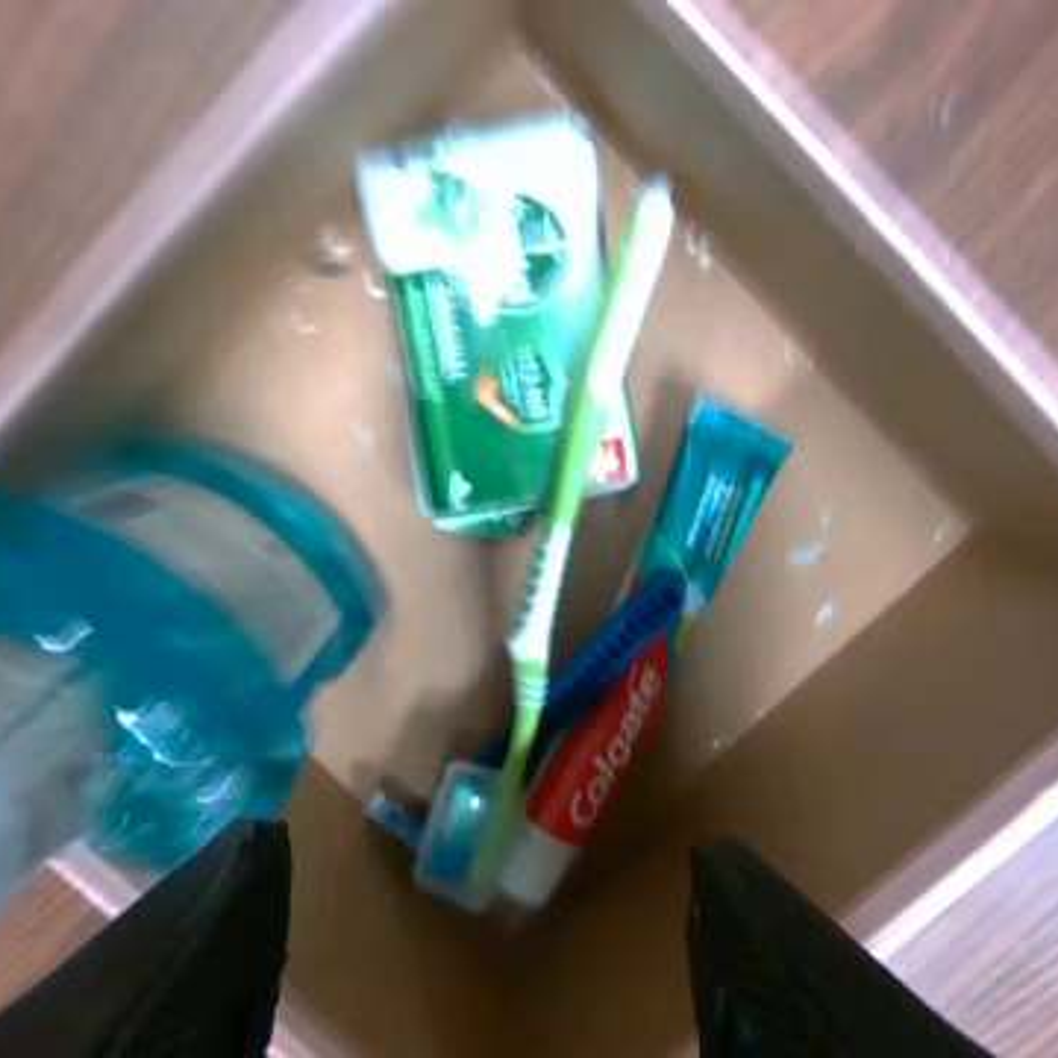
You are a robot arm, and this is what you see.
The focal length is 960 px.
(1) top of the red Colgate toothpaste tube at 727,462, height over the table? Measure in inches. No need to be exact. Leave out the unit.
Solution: 1
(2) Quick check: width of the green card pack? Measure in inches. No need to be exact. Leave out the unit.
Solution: 2
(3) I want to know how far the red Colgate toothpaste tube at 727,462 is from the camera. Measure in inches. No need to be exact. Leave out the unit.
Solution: 10
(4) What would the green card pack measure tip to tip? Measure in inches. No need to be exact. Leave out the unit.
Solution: 4
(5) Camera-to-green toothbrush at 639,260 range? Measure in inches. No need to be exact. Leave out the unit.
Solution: 10
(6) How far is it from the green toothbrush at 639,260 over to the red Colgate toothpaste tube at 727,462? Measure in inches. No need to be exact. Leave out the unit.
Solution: 2
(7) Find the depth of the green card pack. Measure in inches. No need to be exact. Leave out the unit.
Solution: 9
